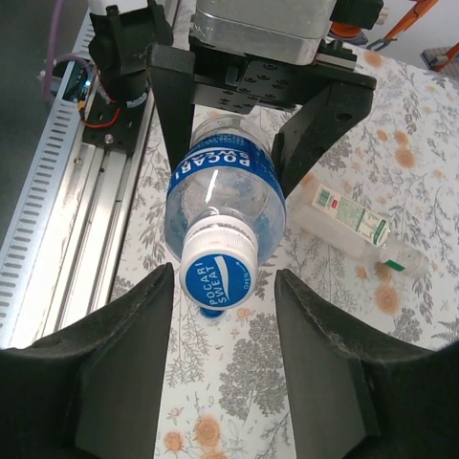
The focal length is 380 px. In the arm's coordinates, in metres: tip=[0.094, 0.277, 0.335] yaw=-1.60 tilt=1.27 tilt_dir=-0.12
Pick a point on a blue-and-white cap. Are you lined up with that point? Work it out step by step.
Blue-and-white cap: pixel (217, 271)
Where the gripper would land if lowered vertically: (224, 276)
Gap right in the image ≈ -0.006 m
Gap up in the image ≈ -0.001 m
Image right, in the arm's axes = (cos(yaw), sin(yaw)) = (cos(-1.60), sin(-1.60)) = (-0.029, -1.000)
Image up, in the arm's axes = (-sin(yaw), cos(yaw)) = (1.000, -0.029)
Move = gap right × image right + gap up × image up = -0.006 × (-0.029, -1.000) + (-0.001) × (1.000, -0.029) = (-0.001, 0.006) m
Goal = tip + move = (0.094, 0.277) + (-0.001, 0.006) = (0.093, 0.283) m
Distance to move = √((-0.001)² + 0.006²) = 0.006 m
Lined up (within 0.02 m)? 0.006 < 0.02, so yes
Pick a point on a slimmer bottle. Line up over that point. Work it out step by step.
Slimmer bottle: pixel (350, 223)
Where the gripper would land if lowered vertically: (224, 276)
Gap right in the image ≈ 0.243 m
Gap up in the image ≈ 0.157 m
Image right, in the arm's axes = (cos(yaw), sin(yaw)) = (cos(-1.60), sin(-1.60)) = (-0.029, -1.000)
Image up, in the arm's axes = (-sin(yaw), cos(yaw)) = (1.000, -0.029)
Move = gap right × image right + gap up × image up = 0.243 × (-0.029, -1.000) + 0.157 × (1.000, -0.029) = (0.150, -0.248) m
Goal = tip + move = (0.094, 0.277) + (0.150, -0.248) = (0.244, 0.029) m
Distance to move = √(0.150² + (-0.248)²) = 0.290 m
Lined up before moving (within 0.02 m)? 0.290 ≥ 0.02, so no
